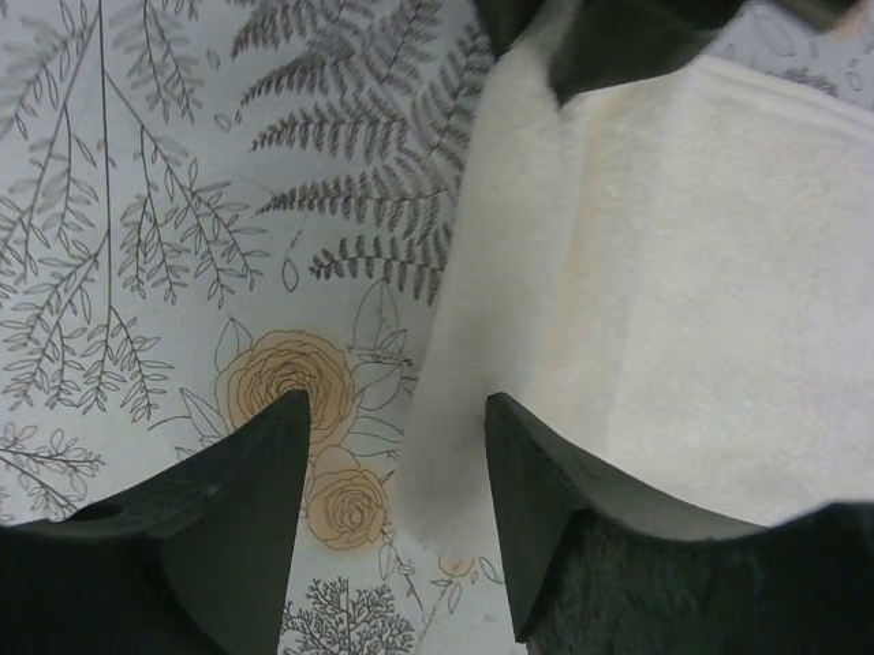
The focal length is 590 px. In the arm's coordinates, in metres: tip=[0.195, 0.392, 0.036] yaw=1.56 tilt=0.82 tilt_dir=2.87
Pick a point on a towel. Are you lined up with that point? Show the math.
Towel: at (709, 283)
Where the gripper would land if lowered vertically: (365, 379)
Error right in the picture ≈ 0.115 m
Error up in the picture ≈ 0.029 m
Picture right, in the arm's axes = (cos(yaw), sin(yaw)) = (cos(1.56), sin(1.56)) = (0.011, 1.000)
Picture up, in the arm's axes = (-sin(yaw), cos(yaw)) = (-1.000, 0.011)
Move = error right * picture right + error up * picture up = 0.115 * (0.011, 1.000) + 0.029 * (-1.000, 0.011) = (-0.028, 0.115) m
Goal = tip + move = (0.195, 0.392) + (-0.028, 0.115) = (0.167, 0.507) m
Distance to move = sqrt((-0.028)^2 + 0.115^2) = 0.118 m
Lined up (within 0.02 m)? 0.118 >= 0.02, so no
